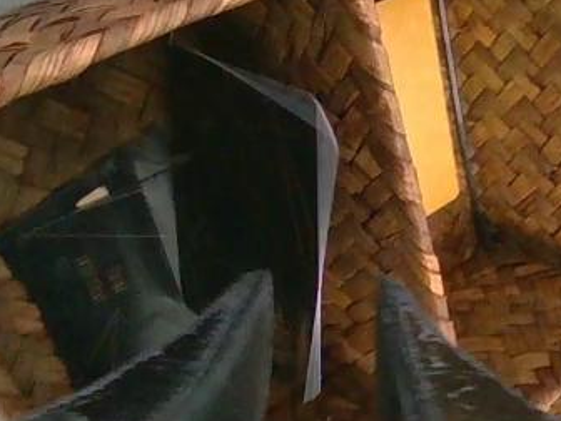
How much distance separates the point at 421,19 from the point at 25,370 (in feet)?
0.562

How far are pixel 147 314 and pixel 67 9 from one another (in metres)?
0.096

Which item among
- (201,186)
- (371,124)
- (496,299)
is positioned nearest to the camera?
(371,124)

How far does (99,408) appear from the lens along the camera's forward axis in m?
0.083

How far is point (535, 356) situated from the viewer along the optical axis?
0.776 ft

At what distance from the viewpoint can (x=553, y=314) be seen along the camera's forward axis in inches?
9.95

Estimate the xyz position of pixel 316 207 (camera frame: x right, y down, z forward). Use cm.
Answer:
(0.9, -0.1, 16.5)

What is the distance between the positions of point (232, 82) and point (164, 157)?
3.9cm

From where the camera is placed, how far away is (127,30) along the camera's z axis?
12.3cm

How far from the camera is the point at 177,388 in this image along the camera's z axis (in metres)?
0.089

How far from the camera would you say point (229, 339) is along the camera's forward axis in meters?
0.106

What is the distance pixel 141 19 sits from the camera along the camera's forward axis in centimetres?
12.4

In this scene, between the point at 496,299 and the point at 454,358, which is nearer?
the point at 454,358

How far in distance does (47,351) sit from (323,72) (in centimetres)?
10.7

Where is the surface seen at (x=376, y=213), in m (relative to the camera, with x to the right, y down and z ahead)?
(0.025, 0.001, 0.182)

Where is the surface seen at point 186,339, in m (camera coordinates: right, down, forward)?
(-0.013, 0.019, 0.107)

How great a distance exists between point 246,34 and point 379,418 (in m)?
0.131

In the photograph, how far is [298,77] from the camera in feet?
0.594

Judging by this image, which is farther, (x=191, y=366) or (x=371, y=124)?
(x=371, y=124)

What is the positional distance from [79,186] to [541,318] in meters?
0.163

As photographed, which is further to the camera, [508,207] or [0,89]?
[508,207]

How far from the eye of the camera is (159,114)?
0.209 m

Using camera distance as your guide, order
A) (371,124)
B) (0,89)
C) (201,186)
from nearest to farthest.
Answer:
(0,89) → (371,124) → (201,186)
